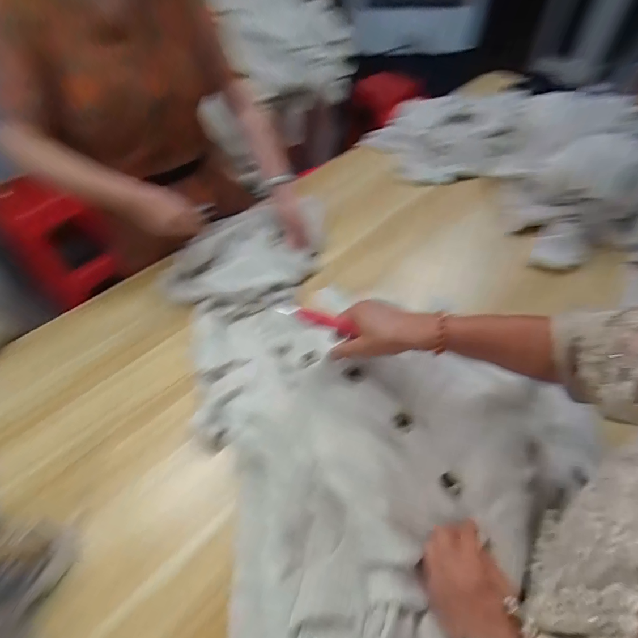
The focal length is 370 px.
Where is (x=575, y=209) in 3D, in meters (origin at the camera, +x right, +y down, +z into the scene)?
(0.590, -0.252, 0.855)

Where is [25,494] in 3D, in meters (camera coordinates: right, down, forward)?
(-0.443, 0.265, 0.561)

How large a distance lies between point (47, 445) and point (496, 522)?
0.676m

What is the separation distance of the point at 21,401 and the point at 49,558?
0.298 meters

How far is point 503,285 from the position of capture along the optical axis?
91.0 cm

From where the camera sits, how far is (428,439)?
46.7 cm

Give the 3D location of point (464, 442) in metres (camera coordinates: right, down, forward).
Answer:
(0.183, 0.156, 0.469)

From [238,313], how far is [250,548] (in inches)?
16.97

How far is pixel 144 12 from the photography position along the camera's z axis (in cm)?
62.3

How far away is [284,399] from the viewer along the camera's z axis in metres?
0.552

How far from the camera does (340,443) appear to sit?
456 millimetres

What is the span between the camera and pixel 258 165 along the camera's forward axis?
1082mm

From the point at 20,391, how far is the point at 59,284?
0.996 meters

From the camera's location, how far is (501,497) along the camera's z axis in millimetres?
433

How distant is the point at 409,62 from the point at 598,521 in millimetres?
2823

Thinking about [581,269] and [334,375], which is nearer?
[334,375]

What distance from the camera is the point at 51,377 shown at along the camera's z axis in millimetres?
720

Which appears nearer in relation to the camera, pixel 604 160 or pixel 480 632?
pixel 480 632

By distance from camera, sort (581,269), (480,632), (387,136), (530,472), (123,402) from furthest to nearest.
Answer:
(387,136) → (581,269) → (123,402) → (530,472) → (480,632)

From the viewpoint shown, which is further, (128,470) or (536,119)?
(536,119)

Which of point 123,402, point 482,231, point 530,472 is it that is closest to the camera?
point 530,472

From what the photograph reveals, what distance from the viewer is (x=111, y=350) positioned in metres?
0.769

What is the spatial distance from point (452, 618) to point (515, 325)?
11.99 inches
